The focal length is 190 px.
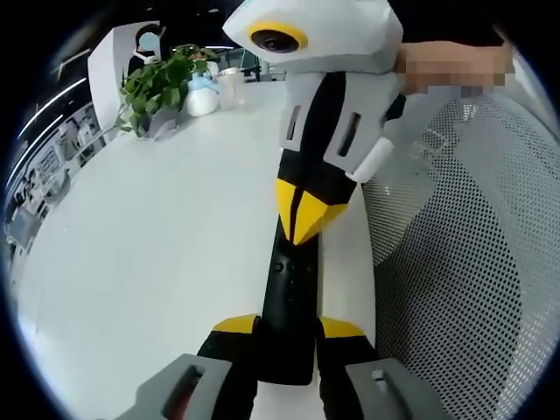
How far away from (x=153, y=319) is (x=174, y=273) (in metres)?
0.049

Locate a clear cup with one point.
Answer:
(230, 88)

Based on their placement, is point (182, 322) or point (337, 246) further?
point (337, 246)

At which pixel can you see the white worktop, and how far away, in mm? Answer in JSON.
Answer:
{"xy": [148, 254], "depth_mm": 146}

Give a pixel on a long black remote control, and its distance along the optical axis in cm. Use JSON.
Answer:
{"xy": [287, 303], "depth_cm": 11.1}

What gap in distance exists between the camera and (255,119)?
1.243ft

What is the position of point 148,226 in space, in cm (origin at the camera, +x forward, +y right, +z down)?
(16.7, -15.9, 0.7)

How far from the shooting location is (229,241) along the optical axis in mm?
158

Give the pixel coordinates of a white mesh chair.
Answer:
(464, 262)

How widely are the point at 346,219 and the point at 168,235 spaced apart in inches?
7.12

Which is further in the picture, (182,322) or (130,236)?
(130,236)

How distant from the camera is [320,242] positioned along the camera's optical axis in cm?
15.8

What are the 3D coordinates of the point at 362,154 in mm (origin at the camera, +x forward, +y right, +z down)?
(88, 40, -35)

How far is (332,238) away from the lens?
0.529 feet

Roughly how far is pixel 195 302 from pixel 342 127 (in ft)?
0.525

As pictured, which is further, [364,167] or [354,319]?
[354,319]

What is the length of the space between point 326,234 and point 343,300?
0.061 meters

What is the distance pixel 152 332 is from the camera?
101 millimetres

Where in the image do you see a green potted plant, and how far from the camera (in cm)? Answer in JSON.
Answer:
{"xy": [157, 88], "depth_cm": 34.1}

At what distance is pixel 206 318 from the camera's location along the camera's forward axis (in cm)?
11.6

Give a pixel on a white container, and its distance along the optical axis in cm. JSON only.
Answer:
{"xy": [202, 99], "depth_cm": 44.6}

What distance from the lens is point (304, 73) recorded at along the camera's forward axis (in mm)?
98

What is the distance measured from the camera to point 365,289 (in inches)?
5.12
